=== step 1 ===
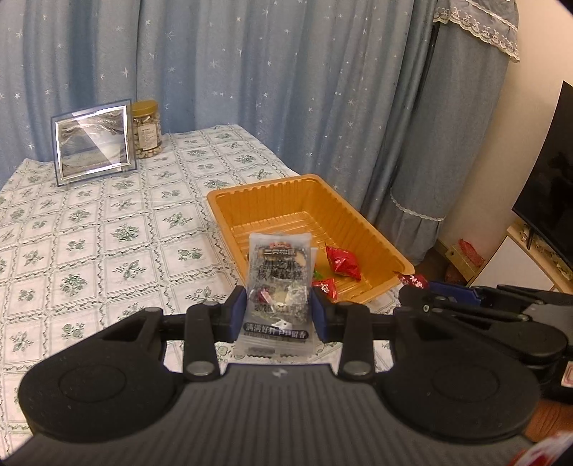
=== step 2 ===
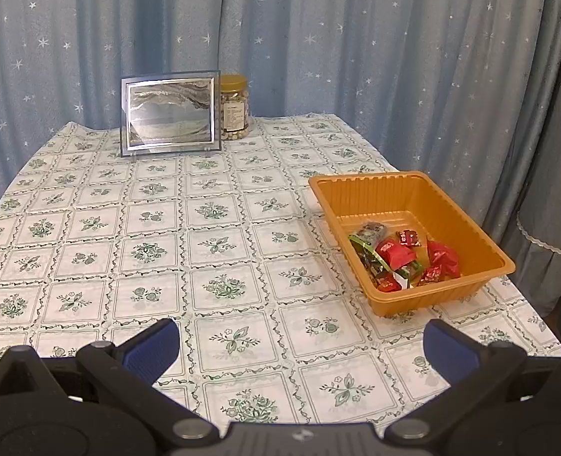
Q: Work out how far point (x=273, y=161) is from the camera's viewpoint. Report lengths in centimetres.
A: 75.0 cm
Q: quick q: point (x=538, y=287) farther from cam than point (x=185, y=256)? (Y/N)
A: Y
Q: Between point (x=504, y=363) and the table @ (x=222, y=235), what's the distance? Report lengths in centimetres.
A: 49.6 cm
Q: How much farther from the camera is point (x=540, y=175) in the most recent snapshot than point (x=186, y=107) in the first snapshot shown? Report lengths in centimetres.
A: 37.0 cm
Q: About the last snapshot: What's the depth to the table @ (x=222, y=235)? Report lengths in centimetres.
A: 55.1 cm
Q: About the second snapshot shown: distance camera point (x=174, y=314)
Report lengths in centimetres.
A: 42.2 cm
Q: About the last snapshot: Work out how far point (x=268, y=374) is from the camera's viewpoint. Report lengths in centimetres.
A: 36.2 cm
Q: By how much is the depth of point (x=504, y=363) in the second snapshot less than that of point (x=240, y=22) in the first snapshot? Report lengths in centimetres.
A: 56.0 cm
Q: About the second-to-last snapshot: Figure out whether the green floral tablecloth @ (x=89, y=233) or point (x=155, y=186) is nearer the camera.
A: the green floral tablecloth @ (x=89, y=233)
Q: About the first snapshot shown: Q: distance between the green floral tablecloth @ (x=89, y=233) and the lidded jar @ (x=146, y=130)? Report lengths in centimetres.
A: 32.1 cm
